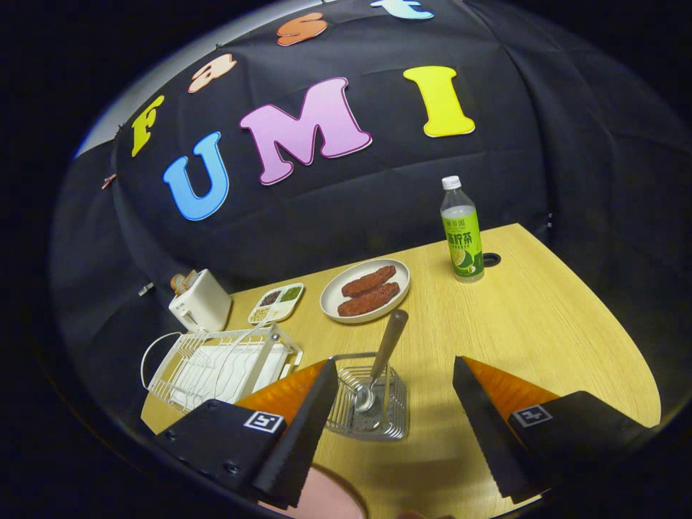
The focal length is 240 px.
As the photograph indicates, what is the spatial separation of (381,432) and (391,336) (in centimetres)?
12.5

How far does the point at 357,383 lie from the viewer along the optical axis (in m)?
0.250

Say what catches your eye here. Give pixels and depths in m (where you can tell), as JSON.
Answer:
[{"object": "white wire dish rack", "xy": [217, 364]}, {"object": "green-labelled bottle", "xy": [462, 231], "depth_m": 0.339}, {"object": "small wire basket", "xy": [380, 425]}, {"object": "white toaster", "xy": [200, 300], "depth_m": 0.573}, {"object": "small divided tray", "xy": [276, 302], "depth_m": 0.609}, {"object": "metal spoon", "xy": [388, 344], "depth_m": 0.173}]

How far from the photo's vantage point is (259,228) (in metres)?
0.749

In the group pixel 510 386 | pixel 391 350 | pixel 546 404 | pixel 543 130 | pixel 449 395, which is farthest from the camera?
pixel 543 130

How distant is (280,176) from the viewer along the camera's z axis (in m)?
0.662

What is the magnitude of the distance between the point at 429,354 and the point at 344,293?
0.874ft

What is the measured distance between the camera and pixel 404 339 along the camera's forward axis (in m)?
0.339

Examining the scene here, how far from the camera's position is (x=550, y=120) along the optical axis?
0.386 m

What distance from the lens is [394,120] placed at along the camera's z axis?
543 mm

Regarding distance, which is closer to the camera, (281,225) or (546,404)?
(546,404)

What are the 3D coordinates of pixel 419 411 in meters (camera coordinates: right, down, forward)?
(0.077, 0.208, 0.215)

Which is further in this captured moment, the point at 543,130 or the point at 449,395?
the point at 543,130

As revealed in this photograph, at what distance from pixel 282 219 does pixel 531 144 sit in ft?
2.806

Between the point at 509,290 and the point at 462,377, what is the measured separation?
0.953ft

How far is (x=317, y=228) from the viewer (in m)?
0.726

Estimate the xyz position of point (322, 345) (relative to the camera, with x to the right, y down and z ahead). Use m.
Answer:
(-0.049, 0.180, 0.411)

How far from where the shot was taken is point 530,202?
0.591 meters
